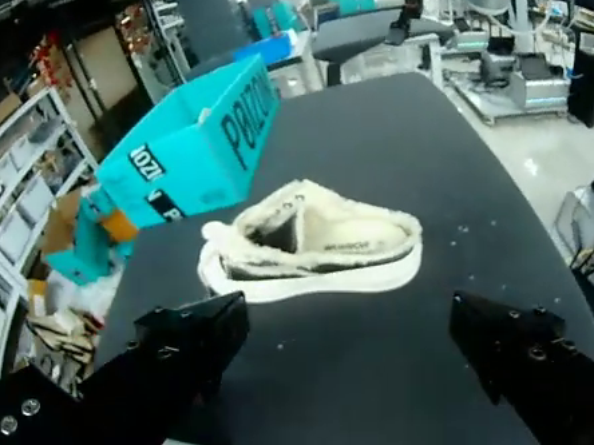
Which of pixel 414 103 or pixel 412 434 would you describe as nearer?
pixel 412 434

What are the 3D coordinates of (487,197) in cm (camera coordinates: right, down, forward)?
(24.3, -3.0, 30.3)

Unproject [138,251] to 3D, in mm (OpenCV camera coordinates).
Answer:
(-317, 62, 497)

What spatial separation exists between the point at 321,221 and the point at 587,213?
955 mm

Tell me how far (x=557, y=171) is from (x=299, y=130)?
4.819 feet

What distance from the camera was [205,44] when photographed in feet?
4.77

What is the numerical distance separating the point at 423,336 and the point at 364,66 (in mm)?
2898

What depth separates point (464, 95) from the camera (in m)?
1.68

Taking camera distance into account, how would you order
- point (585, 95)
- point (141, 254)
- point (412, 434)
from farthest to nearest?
point (585, 95)
point (141, 254)
point (412, 434)

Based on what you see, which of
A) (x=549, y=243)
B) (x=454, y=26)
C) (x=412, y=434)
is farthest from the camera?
(x=454, y=26)

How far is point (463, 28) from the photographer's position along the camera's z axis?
2.23 m

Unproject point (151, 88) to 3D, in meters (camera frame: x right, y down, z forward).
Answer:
(-2.054, -1.707, 3.155)

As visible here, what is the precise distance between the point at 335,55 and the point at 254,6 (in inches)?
34.21

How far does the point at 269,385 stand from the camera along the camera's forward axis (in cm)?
25.4

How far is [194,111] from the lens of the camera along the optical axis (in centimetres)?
75.9

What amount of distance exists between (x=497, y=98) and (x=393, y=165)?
1.85 meters

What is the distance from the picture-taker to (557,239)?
75.0cm

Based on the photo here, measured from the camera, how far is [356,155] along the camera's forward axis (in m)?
0.46

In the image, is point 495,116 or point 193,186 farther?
point 495,116

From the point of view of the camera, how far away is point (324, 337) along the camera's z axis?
10.68 inches

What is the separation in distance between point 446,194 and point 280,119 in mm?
455

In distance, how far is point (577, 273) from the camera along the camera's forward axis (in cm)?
60.7

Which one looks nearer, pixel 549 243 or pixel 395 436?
pixel 395 436
